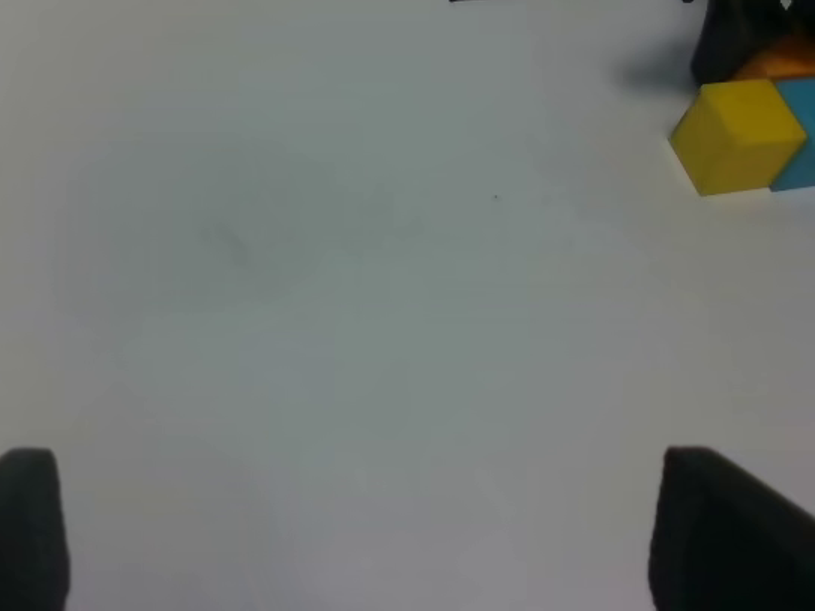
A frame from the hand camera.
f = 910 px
In the approach direction, what's the distance between the fingertips and the yellow block located at x=740, y=134 (centimetres)? Just the number.
=> 31.9
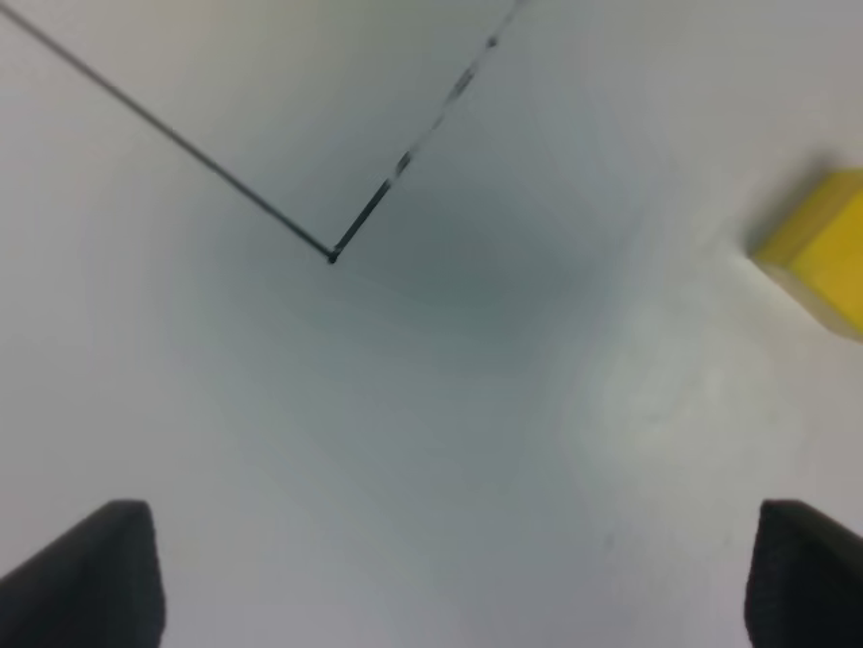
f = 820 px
In the approach direction, what's the distance between the fingertips and the yellow block (centimetres)? Just the number.
=> 14.2
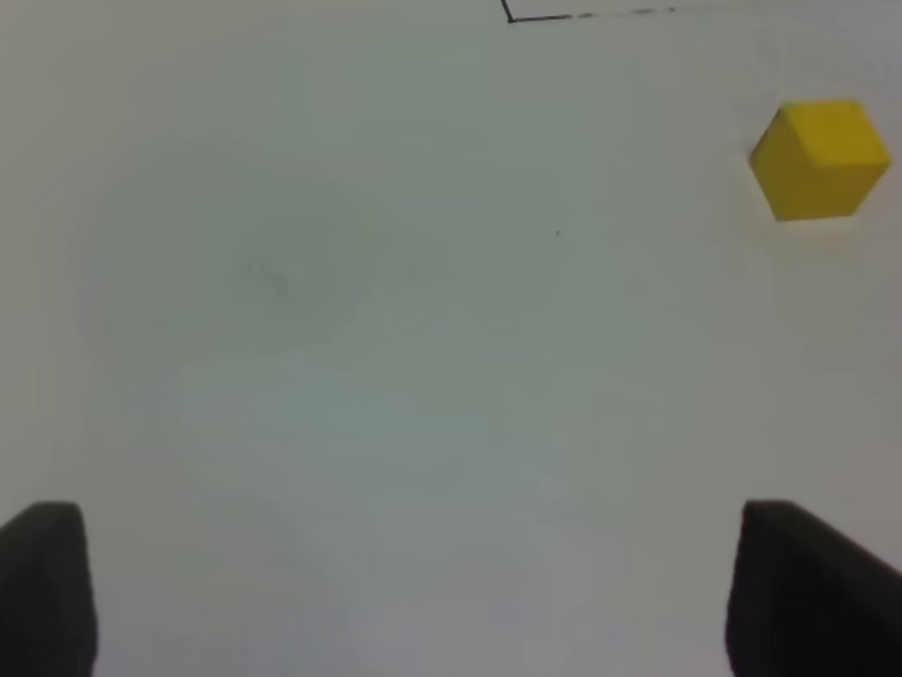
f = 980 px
In the approach direction, what's the distance between the fingertips and the yellow block located at x=821, y=155 (centimetres)? Just the number.
=> 32.2
